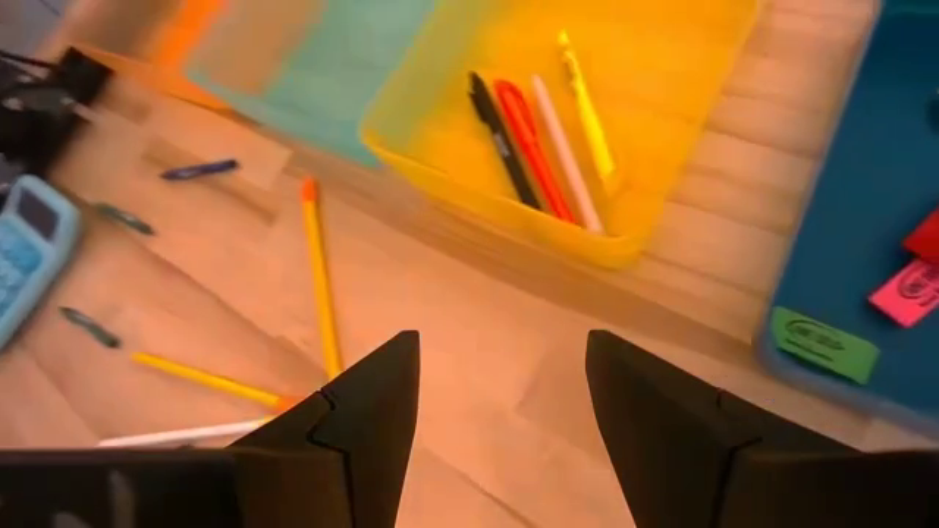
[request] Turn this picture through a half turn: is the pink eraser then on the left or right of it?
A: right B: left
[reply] B
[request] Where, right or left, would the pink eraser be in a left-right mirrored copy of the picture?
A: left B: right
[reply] A
